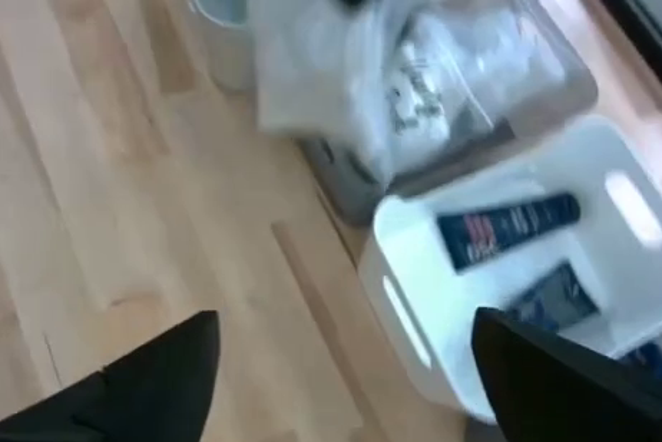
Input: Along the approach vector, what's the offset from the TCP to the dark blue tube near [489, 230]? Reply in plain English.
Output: Depth-wise, along the approach, the dark blue tube near [489, 230] lies in front of the fingers by 241 mm.
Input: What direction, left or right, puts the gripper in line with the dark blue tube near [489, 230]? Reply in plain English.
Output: With the gripper as reference, the dark blue tube near [489, 230] sits to the right.
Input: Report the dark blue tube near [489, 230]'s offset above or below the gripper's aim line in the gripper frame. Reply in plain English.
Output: In gripper coordinates, the vertical correction needed to align with the dark blue tube near [489, 230] is 49 mm down.
